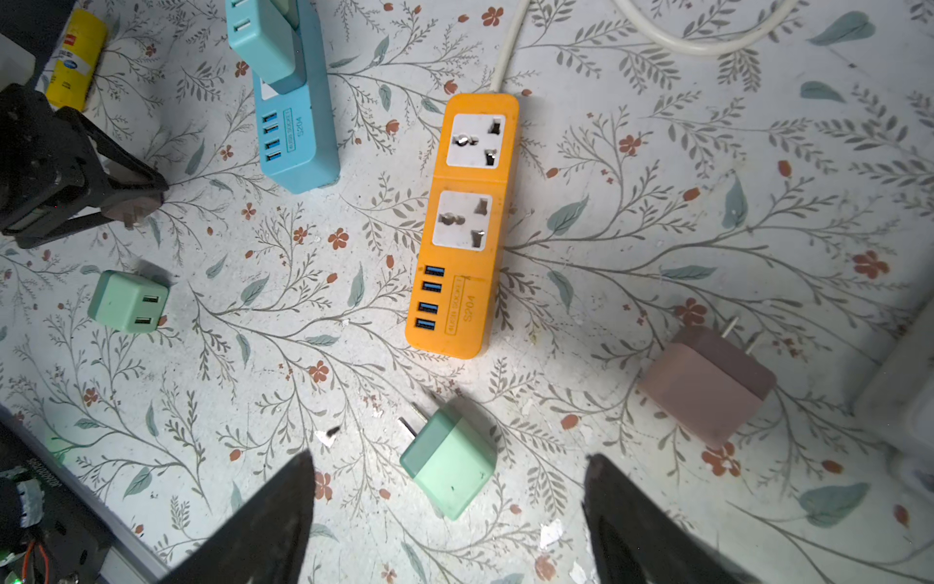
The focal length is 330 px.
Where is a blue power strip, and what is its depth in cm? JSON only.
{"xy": [299, 163], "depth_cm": 23.9}
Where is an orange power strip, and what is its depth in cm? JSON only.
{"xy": [472, 185], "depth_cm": 20.6}
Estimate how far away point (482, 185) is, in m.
0.204
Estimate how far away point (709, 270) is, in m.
0.194
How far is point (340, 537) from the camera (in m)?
0.224
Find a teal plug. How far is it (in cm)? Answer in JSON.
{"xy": [128, 301], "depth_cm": 26.7}
